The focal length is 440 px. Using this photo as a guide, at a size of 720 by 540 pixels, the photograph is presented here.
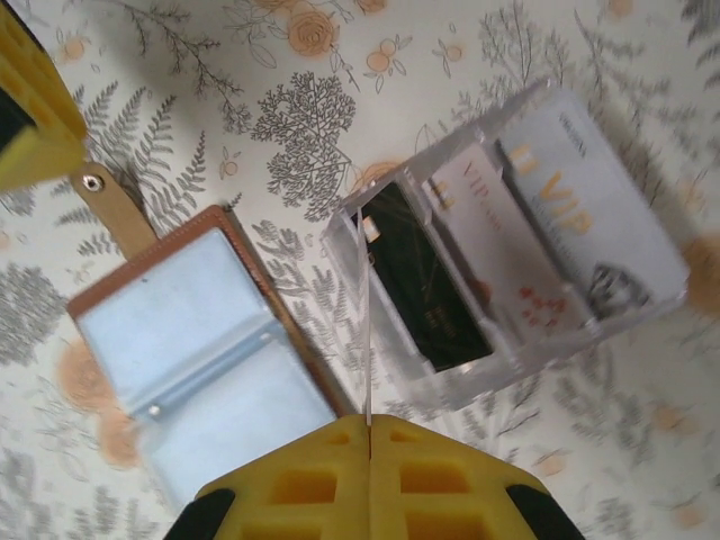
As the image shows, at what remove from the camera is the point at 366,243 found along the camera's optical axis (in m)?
0.215

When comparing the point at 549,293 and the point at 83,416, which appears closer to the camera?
the point at 549,293

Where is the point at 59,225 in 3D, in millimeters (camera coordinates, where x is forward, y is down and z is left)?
(254, -26, 178)

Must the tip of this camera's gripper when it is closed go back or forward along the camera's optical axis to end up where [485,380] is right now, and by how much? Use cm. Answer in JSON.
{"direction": "forward", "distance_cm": 9.7}

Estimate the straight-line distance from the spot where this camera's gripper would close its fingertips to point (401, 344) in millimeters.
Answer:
140

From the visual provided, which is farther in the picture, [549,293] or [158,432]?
[158,432]

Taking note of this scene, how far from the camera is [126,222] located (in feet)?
0.808

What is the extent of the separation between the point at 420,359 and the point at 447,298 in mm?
38

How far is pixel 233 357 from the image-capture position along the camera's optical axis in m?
0.227

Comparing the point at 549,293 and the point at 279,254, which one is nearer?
the point at 549,293

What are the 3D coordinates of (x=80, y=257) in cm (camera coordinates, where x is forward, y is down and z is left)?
(25.1, -0.7, 16.3)

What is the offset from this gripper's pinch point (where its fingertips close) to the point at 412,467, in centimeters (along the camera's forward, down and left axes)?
(-2.2, -0.4, -0.7)

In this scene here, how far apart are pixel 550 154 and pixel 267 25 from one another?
0.180 m

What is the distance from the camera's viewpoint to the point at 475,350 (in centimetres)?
18.9

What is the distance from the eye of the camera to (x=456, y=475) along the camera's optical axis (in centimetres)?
7.0

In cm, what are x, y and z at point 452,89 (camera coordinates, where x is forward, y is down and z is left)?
(24.1, -9.9, -4.9)

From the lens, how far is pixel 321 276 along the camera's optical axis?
23.9cm

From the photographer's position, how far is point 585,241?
17.7 centimetres

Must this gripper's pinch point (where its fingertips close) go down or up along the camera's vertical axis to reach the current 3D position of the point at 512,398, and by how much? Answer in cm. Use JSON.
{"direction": "down", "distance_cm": 3.1}

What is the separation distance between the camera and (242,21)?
0.836 feet

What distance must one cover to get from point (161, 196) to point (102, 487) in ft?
0.541

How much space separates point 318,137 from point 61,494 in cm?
24.5

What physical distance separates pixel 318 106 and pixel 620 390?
0.220m

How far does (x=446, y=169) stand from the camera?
193 millimetres

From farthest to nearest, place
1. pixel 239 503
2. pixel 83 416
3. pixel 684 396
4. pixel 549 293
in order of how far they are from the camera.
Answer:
pixel 83 416 > pixel 684 396 > pixel 549 293 > pixel 239 503

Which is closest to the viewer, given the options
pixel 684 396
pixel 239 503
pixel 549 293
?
pixel 239 503

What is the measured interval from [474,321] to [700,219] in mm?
143
